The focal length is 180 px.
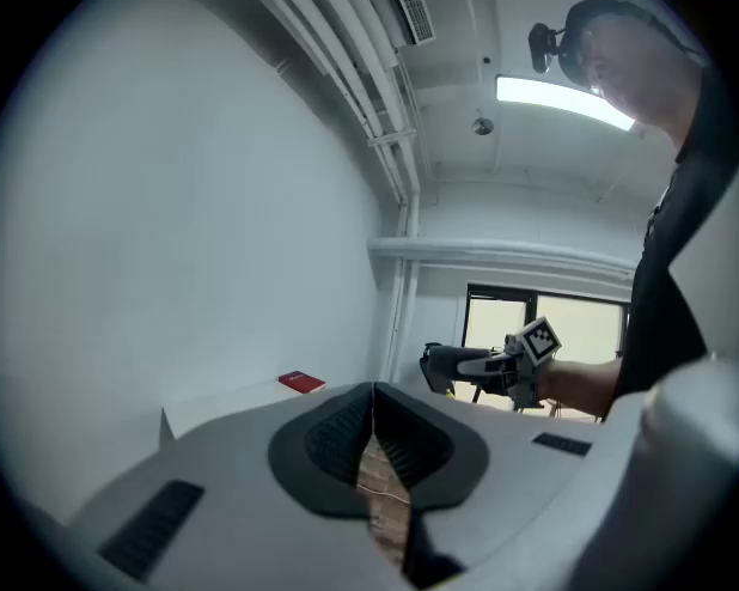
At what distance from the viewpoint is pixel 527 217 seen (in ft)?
5.452

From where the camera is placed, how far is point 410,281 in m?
2.090

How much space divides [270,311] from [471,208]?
2.358m

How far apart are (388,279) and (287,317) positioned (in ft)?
5.078

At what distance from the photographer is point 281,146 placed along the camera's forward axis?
0.848 meters

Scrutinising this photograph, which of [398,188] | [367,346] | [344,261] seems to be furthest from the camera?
[367,346]

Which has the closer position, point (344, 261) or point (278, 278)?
point (278, 278)

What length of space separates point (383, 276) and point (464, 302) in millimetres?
1086

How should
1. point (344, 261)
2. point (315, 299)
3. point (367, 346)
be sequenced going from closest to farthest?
point (315, 299) → point (344, 261) → point (367, 346)

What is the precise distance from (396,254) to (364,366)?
1.460 metres

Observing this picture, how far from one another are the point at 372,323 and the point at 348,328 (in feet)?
1.915

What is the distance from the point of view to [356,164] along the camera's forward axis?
1.620 meters

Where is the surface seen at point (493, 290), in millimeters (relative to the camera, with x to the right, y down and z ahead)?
(1562, -71, 2011)

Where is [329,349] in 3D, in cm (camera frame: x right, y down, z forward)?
(-35.4, 48.0, 153.0)

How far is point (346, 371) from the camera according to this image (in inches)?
71.55

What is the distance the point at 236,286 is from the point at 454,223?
7.268ft

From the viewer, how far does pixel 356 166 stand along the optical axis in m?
1.624

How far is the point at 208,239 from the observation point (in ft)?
2.028

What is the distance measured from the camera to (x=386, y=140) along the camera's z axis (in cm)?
124.7

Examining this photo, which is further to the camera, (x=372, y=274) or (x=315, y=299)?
(x=372, y=274)

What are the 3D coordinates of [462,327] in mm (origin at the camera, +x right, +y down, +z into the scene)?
(1100, 377, 1982)

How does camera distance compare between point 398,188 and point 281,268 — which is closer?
point 281,268

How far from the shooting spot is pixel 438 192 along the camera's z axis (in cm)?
207.4
